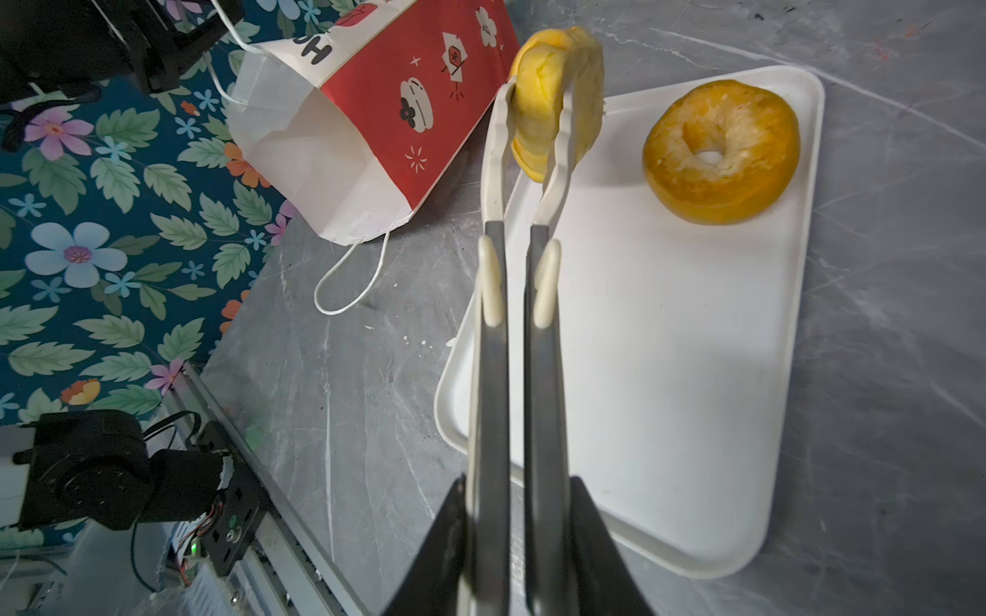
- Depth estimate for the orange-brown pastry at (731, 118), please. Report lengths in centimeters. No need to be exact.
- Depth: 22cm.
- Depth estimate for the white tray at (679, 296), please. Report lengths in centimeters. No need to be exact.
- Depth: 22cm.
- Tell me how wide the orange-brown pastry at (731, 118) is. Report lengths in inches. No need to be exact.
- About 4in across.
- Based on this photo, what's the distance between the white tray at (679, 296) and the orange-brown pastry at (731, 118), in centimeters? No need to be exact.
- Roughly 11cm in a straight line.
